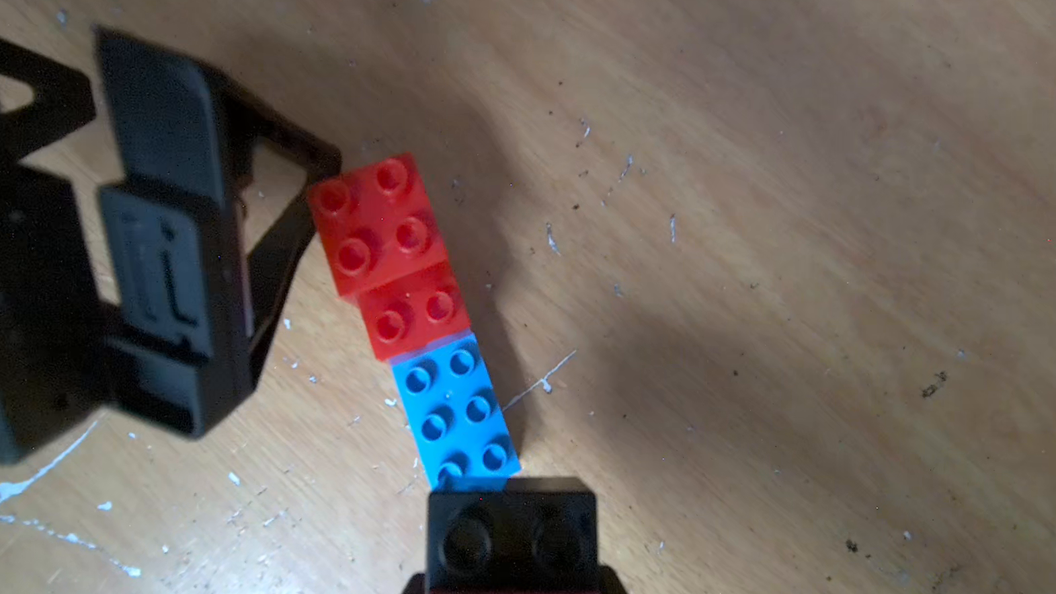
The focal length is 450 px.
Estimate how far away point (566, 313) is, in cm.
18.3
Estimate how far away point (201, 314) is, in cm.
9.1
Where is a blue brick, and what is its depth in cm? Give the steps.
Location: (442, 379)
Endpoints: (413, 434), (499, 405)
Size in pixels = sqrt((499 - 413)**2 + (434 - 405)**2) = 91 px
Physical size ~ 2.9 cm
Distance = focal length * physical size / size in pixels = 450 * 2.9 / 91 = 14.3 cm
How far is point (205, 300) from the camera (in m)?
0.090
